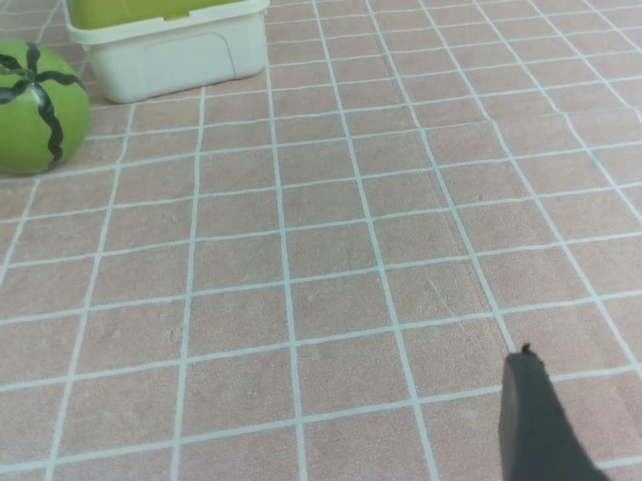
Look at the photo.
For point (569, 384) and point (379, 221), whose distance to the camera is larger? point (379, 221)
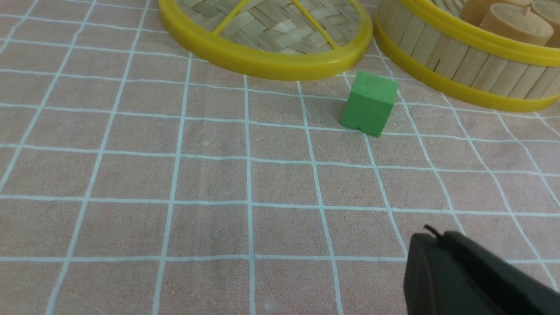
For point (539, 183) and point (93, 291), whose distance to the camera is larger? point (539, 183)
